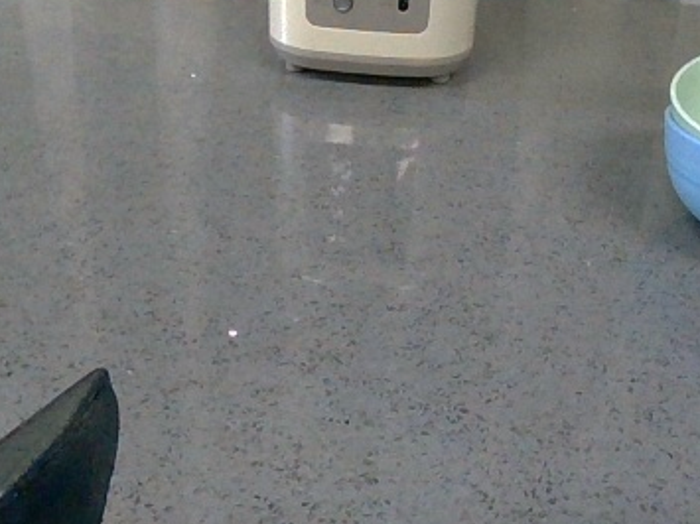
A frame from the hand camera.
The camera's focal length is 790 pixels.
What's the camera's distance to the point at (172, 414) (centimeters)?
30.0 centimeters
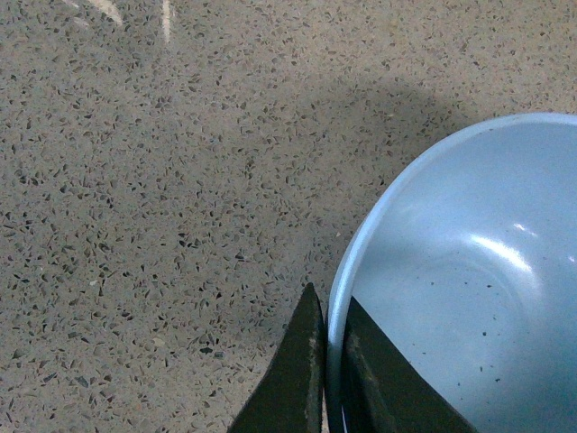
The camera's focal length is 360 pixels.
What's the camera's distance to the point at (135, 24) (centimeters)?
15.2 centimeters
